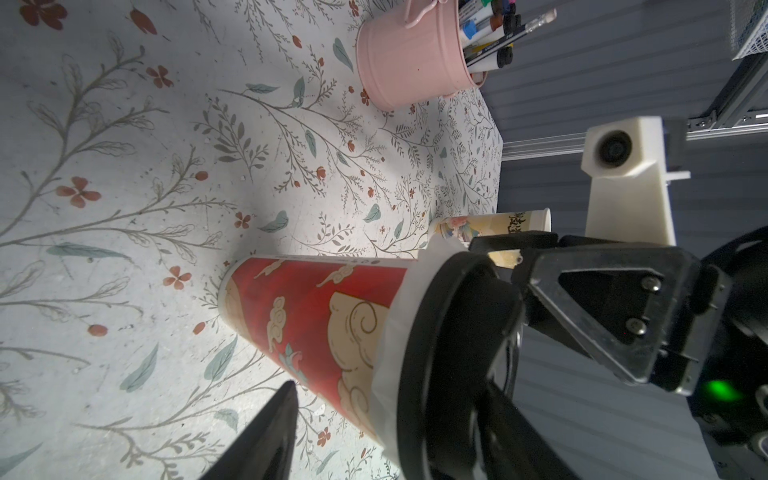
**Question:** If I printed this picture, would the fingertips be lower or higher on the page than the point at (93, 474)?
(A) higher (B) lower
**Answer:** (A) higher

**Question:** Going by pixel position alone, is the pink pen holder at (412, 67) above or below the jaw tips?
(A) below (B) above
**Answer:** (B) above

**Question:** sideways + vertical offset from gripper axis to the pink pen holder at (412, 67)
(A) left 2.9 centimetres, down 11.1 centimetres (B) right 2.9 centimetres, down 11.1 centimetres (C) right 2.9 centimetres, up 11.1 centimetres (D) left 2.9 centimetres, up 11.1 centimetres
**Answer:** (C) right 2.9 centimetres, up 11.1 centimetres

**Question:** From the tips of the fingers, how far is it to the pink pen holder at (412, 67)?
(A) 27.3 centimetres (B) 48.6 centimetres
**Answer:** (A) 27.3 centimetres

